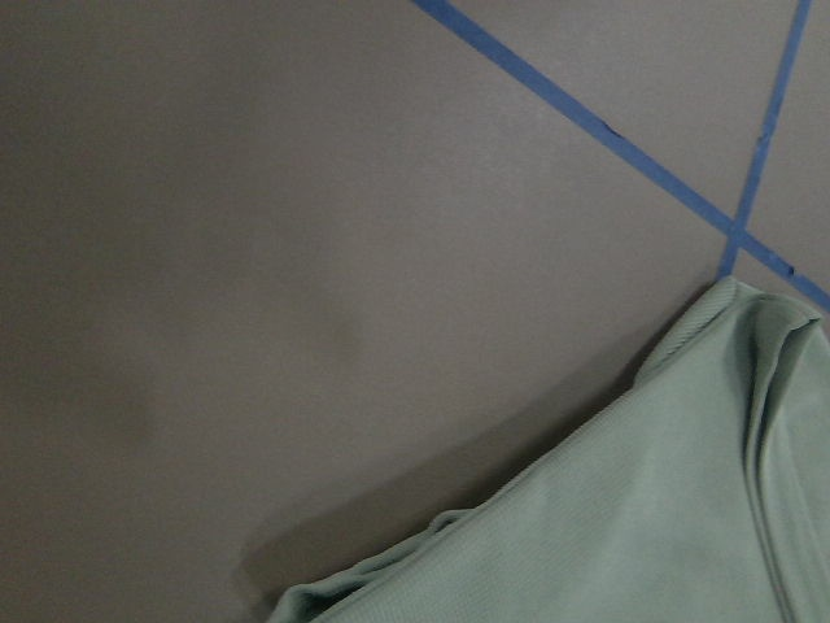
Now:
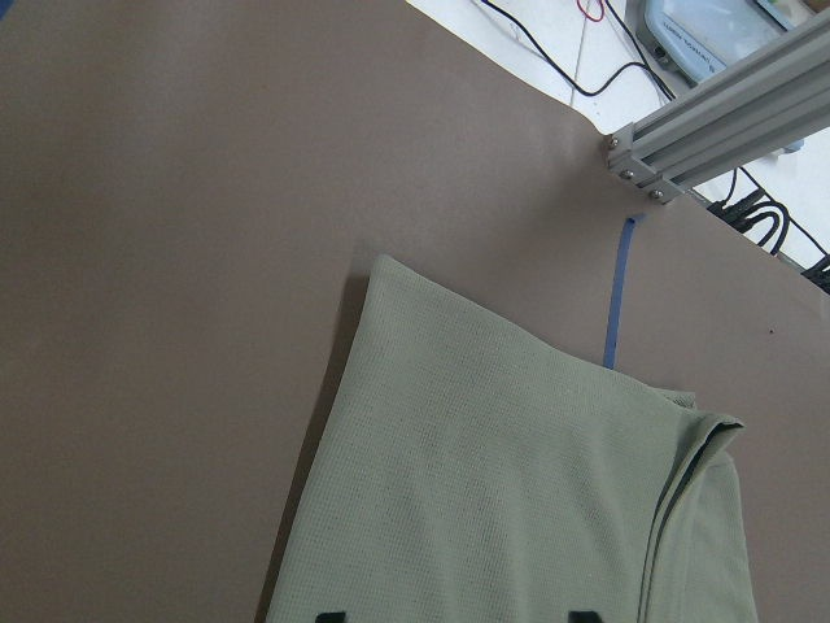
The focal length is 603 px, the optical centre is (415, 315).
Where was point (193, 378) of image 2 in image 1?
out of view
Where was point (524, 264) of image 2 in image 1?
out of view
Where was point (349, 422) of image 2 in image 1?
out of view
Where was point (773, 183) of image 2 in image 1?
out of view
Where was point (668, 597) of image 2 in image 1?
out of view
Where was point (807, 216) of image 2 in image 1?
out of view
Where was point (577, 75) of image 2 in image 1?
out of view
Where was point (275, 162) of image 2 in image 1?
out of view
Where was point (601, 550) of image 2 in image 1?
[807, 81]
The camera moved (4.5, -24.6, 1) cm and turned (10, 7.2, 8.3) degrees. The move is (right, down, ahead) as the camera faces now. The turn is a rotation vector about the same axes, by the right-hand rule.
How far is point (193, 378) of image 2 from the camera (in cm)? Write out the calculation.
In image 1: out of view, so can't triangulate
Depth by eye ≈ 28.0 cm
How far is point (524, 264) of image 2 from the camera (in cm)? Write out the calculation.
In image 1: out of view, so can't triangulate
Depth by eye ≈ 40.2 cm
